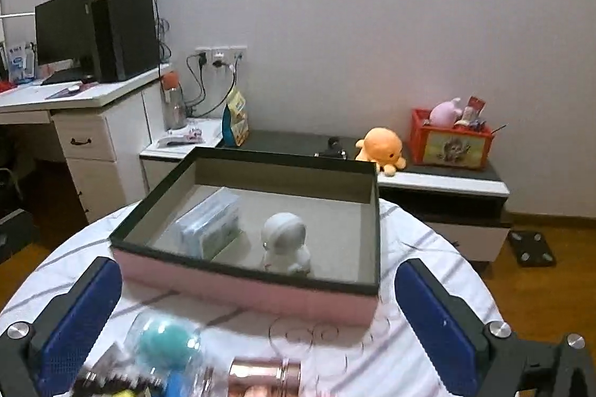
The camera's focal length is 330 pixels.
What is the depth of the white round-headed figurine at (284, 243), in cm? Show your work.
Actual span ≈ 4.1 cm
Opposite edges: (262, 245), (304, 243)
Span in the image = √((304 − 262)² + (245 − 243)²) = 42 px
Distance from the camera = focal length × actual span ÷ span in the image = 330 × 4.1 ÷ 42 = 32.2 cm
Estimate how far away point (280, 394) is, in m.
0.188
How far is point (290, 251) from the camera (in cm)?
30.8
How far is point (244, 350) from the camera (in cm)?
25.8
